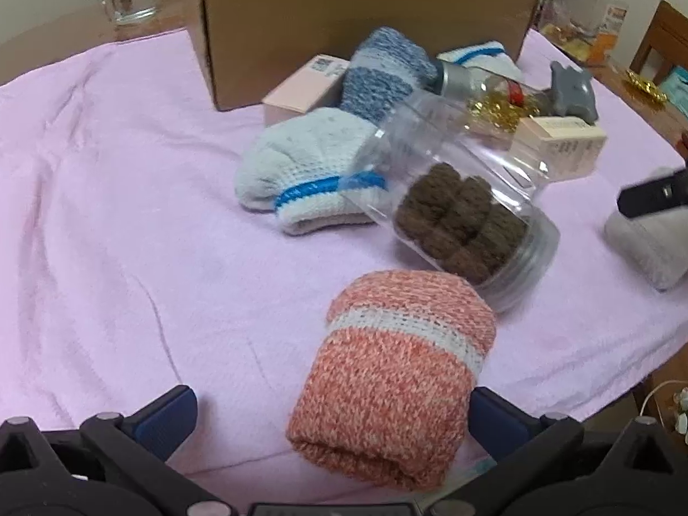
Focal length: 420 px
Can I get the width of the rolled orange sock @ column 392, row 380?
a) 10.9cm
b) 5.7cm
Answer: b
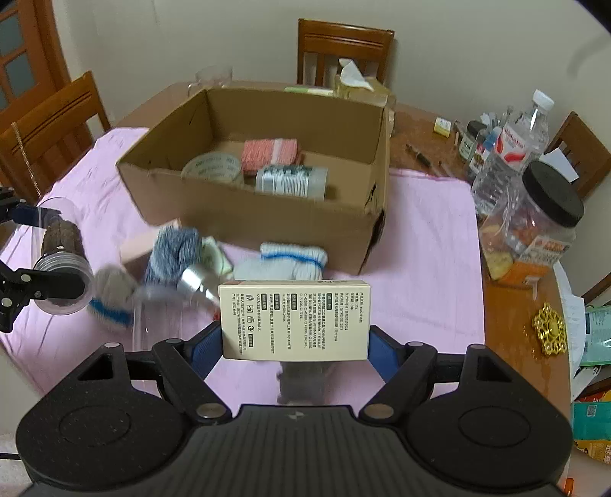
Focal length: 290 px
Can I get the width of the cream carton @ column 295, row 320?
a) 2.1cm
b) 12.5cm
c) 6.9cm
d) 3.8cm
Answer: d
